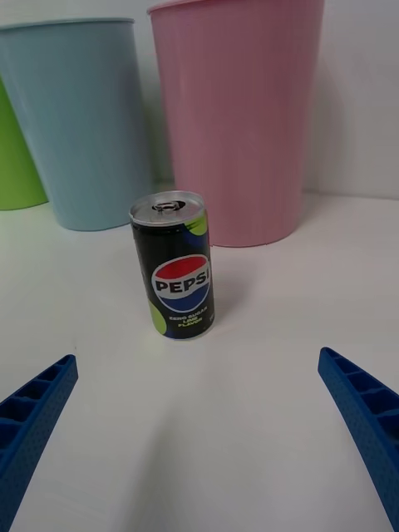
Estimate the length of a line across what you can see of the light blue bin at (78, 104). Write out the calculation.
Physical size ≈ 21.9 cm
Opposite edges: (63, 21), (88, 229)
Apparent size = √((88 − 63)² + (229 − 21)²) = 209 px
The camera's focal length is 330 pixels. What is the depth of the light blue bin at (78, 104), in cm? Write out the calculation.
Depth = focal length × physical size / apparent size = 330 × 21.9 / 209 = 34.6 cm
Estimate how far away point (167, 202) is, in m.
0.227
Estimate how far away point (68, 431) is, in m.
0.199
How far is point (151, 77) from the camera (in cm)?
47.1
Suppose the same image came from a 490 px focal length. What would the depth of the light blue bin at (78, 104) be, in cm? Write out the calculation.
Depth = focal length × physical size / apparent size = 490 × 21.9 / 209 = 51.3 cm
